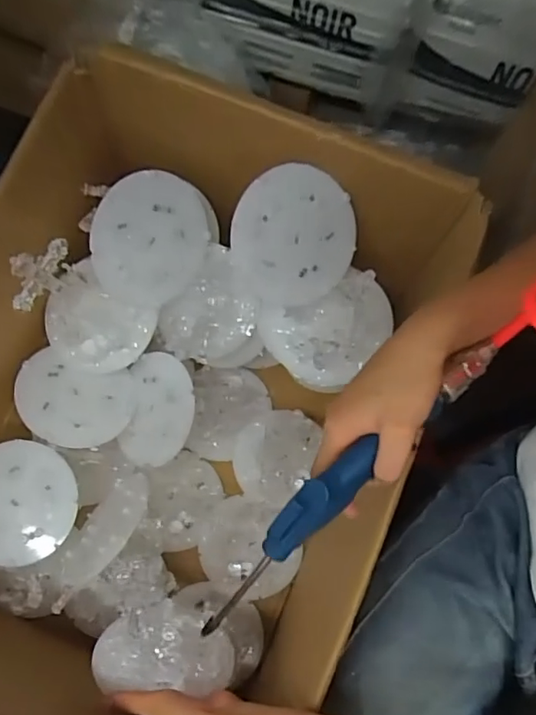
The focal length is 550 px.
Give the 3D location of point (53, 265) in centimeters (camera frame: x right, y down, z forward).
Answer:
(-21.9, -8.7, 56.9)

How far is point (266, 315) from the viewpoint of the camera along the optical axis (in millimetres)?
640

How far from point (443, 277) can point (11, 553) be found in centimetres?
54.4

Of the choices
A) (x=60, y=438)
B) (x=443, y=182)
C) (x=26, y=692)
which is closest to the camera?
(x=26, y=692)

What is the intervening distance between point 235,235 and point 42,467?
313 mm

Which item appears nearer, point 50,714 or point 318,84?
point 50,714

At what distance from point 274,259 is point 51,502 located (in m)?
0.34

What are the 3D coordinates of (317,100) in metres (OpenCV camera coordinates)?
(0.098, -0.523, 1.276)

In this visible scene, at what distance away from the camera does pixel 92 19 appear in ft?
4.04

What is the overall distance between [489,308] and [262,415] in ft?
1.31

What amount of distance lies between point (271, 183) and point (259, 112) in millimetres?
60

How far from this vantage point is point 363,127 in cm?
130.9

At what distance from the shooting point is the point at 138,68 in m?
0.55

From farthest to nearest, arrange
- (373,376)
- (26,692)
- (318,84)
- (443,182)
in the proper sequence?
(318,84)
(443,182)
(26,692)
(373,376)

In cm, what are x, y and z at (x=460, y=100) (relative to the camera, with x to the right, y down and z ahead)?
(36.9, -48.1, 119.1)

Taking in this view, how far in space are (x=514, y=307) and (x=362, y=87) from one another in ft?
3.22

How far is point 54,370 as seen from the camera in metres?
0.62

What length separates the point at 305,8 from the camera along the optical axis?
112.6 cm

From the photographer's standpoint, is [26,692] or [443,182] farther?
[443,182]

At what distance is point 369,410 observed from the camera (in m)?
0.35

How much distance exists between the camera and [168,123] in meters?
0.60

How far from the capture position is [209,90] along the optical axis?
54.7cm

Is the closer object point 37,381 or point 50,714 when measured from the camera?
point 50,714
